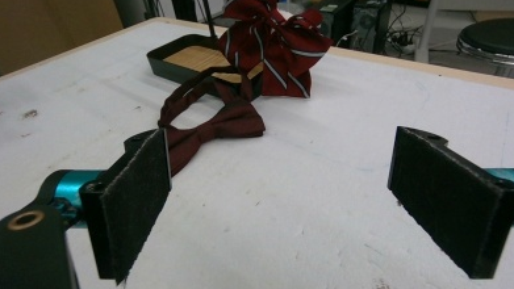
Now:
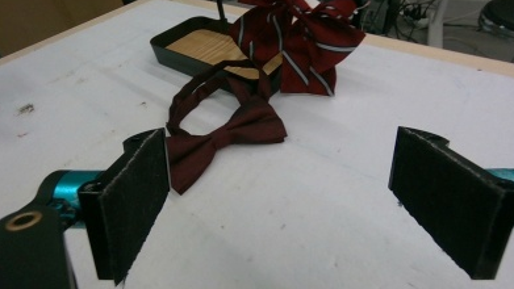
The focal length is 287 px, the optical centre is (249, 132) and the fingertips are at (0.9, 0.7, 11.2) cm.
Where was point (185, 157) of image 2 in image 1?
[173, 147]
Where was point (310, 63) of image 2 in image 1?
[288, 69]
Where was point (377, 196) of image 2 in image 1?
[345, 177]
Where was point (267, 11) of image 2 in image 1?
[249, 24]
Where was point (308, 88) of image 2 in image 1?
[286, 91]
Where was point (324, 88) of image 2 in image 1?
[300, 91]
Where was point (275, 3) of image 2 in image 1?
[255, 16]
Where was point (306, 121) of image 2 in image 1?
[284, 119]
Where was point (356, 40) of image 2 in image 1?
[326, 46]
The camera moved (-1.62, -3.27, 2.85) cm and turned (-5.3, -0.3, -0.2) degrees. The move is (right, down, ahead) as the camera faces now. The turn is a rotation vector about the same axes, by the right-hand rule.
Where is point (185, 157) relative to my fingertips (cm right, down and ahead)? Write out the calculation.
Match in image 1: (173, 147)
Lens distortion: small
Corrected for the turn = (173, 147) rotated by (5.3, 0.3, 0.2) degrees = (175, 120)
Parallax in y = 120 - 157 = -37 px
Pixels from centre = 120 - 132 = -12 px
Depth = (focal length * move down - pixels from centre * move ahead) / parallax = (287 * (-3.27) - (-12) * 2.85) / (-37) = (-938.49 - (-34.2)) / (-37) = -904.29 / (-37) = 24.4 cm
Right of the camera = (x - centre x) * depth / focal length = (185 - 249) * 24.4 / 287 = -5.4 cm
Down from the camera = (y - centre y) * depth / focal length = (157 - 132) * 24.4 / 287 = 2.1 cm
Offset = (right, down, depth) - fingertips = (-5.4, 2.1, 24.4) - (0.9, 0.7, 11.2) = (-6.3, 1.4, 13.2) cm
Between the fingers? no
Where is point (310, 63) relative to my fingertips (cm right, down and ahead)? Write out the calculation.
Match in image 1: (288, 69)
Lens distortion: small
Corrected for the turn = (288, 69) rotated by (5.3, 0.3, 0.2) degrees = (291, 41)
Parallax in y = 41 - 63 = -22 px
Pixels from centre = 41 - 132 = -91 px
Depth = (focal length * move down - pixels from centre * move ahead) / parallax = (287 * (-3.27) - (-91) * 2.85) / (-22) = (-938.49 - (-259.35)) / (-22) = -679.14 / (-22) = 30.9 cm
Right of the camera = (x - centre x) * depth / focal length = (310 - 249) * 30.9 / 287 = 6.6 cm
Down from the camera = (y - centre y) * depth / focal length = (63 - 132) * 30.9 / 287 = -7.4 cm
Offset = (right, down, depth) - fingertips = (6.6, -7.4, 30.9) - (0.9, 0.7, 11.2) = (5.7, -8.1, 19.7) cm
Between the fingers? no
